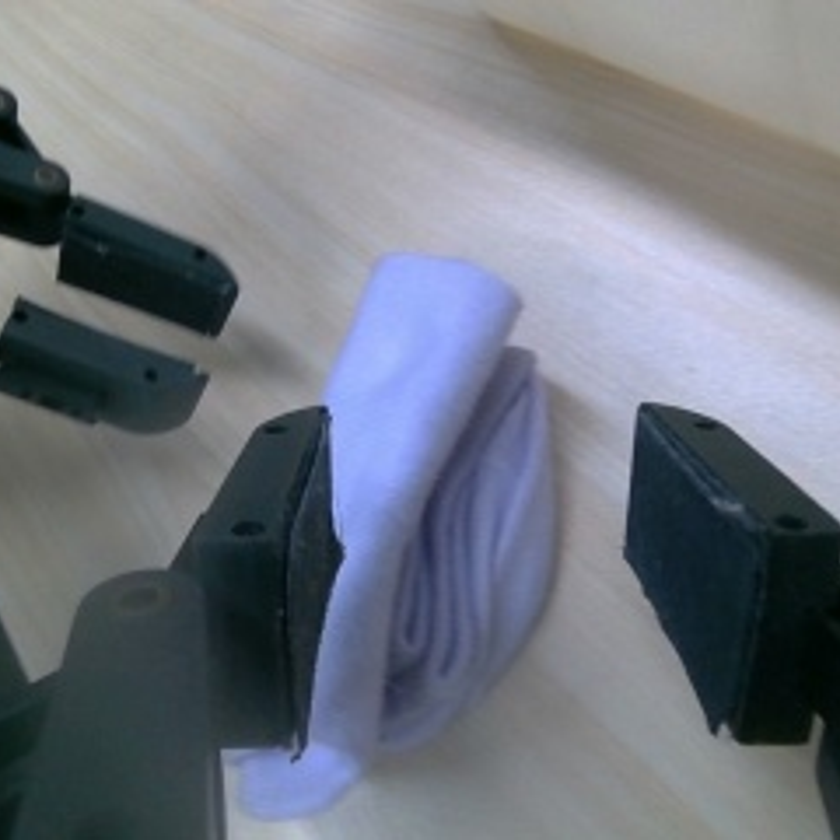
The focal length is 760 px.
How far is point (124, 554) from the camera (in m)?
0.209
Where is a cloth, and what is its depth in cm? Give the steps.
Position in the image: (435, 393)
Endpoints: (376, 757), (485, 276)
Apparent size = sqrt((485 - 376)^2 + (757 - 276)^2) = 493 px
Real size ≈ 9.7 cm
Depth = focal length * real size / apparent size = 760 * 9.7 / 493 = 15.0 cm
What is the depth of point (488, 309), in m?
0.143
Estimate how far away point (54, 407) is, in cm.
16.2
